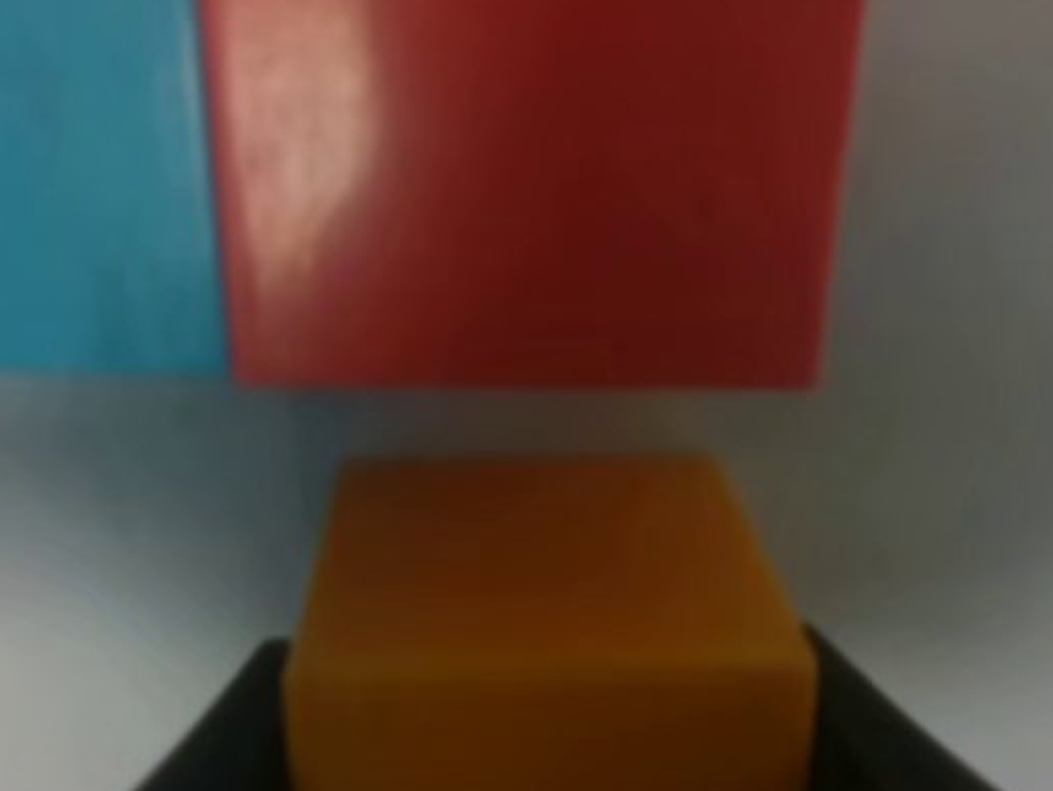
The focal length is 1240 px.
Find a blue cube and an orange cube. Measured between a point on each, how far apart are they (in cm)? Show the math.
Blue cube: at (15, 117), depth: about 8.1 cm
Orange cube: at (546, 655), depth: about 9.5 cm
Difference in the image plane: about 5.2 cm
Depth difference = 9.5 - 8.1 = 1.4 cm
Straight-line distance = sqrt(difference in the image plane^2 + depth difference^2) = sqrt(5.2^2 + 1.4^2) = 5.4 cm
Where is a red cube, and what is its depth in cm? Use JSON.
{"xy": [532, 135], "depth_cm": 7.9}
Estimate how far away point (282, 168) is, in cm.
8.0
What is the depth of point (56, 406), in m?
0.131
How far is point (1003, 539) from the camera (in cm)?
13.4
